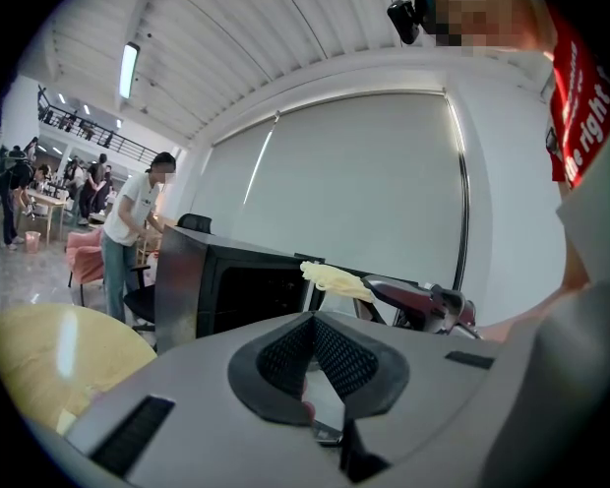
Next, the distance between the spot at 202,119 and the spot at 422,134. Give it in cm. Reply in plain English.
Answer: My estimate is 330.1 centimeters.
Compute the depth of the spot at 422,134 in camera coordinates. Give it in cm. Reply in plain English.
Answer: Around 70.4 centimeters.
The spot at 356,154 and the spot at 214,259: distance, in cm? Reply in plain English.
Answer: Looks like 109.7 centimeters.
Checking: how far is the spot at 356,154 from my camera right now, in cm? Reply in plain English.
Answer: It's 92.8 centimeters away.
I need to know which is nearer the camera, the spot at 214,259 or the spot at 201,175. Reply in plain English.
Answer: It's the spot at 214,259.
